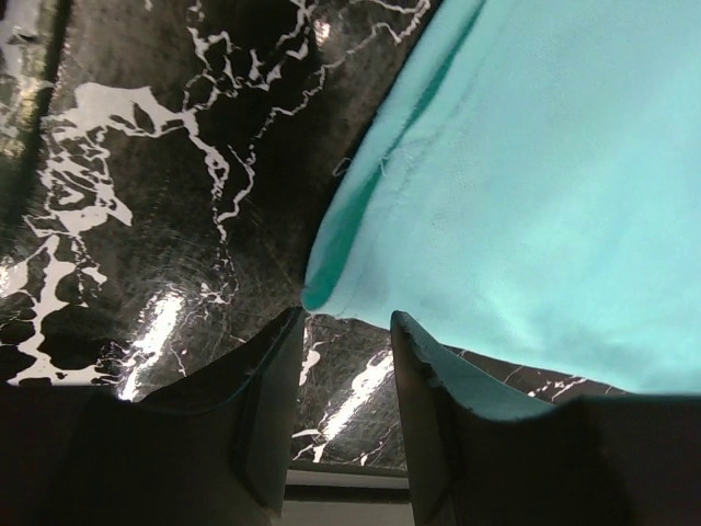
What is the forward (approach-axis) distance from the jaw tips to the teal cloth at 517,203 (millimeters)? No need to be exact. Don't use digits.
Forty-six millimetres.
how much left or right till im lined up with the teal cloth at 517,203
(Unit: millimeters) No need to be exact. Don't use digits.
Right sixty-seven millimetres.
